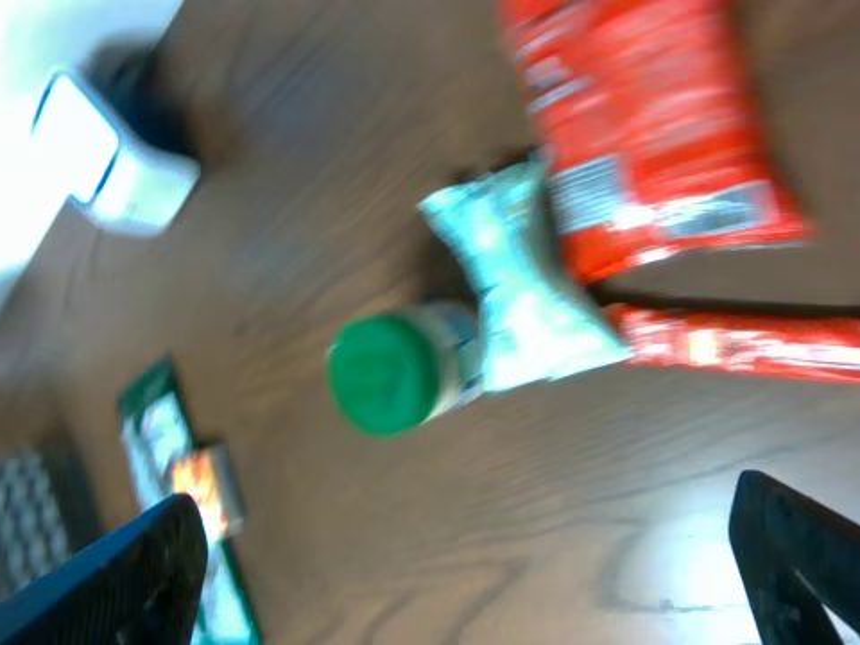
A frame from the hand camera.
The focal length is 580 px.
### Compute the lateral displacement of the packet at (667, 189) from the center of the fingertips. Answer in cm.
9.5 centimetres to the right

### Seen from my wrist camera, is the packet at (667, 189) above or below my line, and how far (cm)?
1.6 centimetres up

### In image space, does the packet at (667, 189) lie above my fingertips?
yes

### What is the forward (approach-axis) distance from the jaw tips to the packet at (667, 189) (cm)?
19.2 centimetres

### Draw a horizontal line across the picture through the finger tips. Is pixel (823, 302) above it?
yes

